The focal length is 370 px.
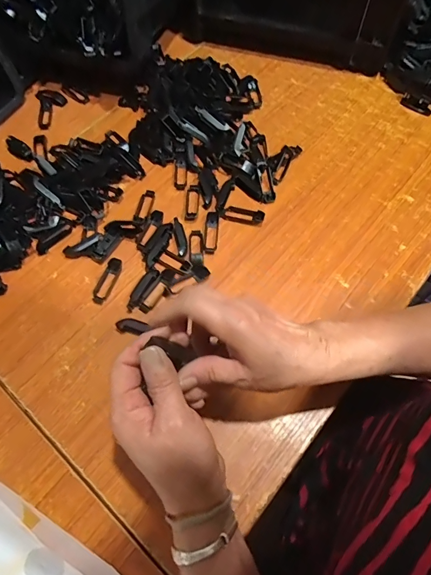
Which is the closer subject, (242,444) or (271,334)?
(271,334)

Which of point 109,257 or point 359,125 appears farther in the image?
point 359,125

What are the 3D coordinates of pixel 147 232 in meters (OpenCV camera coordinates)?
(-0.087, -0.071, 0.474)

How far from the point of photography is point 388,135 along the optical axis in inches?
20.91

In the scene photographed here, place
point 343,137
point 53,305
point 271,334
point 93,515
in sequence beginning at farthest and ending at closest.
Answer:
1. point 343,137
2. point 53,305
3. point 93,515
4. point 271,334

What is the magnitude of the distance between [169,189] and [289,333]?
0.953 ft

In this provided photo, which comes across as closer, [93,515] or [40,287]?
[93,515]

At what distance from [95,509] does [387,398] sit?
0.30 metres

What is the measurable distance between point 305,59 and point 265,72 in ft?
0.22

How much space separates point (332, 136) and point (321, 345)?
14.15 inches

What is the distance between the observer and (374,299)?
424 millimetres

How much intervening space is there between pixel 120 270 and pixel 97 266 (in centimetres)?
2.9

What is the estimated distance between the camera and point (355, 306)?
1.383 ft

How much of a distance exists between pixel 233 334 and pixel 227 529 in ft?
0.44

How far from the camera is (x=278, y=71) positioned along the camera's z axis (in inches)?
23.53

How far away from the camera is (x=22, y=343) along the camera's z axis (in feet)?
1.36

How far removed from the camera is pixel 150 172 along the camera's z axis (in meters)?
0.52

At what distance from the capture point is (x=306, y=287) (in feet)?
1.43

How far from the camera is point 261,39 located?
1.950ft

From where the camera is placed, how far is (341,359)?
296mm

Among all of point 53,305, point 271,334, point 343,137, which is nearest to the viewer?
point 271,334

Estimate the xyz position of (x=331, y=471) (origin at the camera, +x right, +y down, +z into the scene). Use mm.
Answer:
(123, 194, 392)

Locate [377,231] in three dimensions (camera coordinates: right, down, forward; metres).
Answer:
(0.200, -0.070, 0.459)
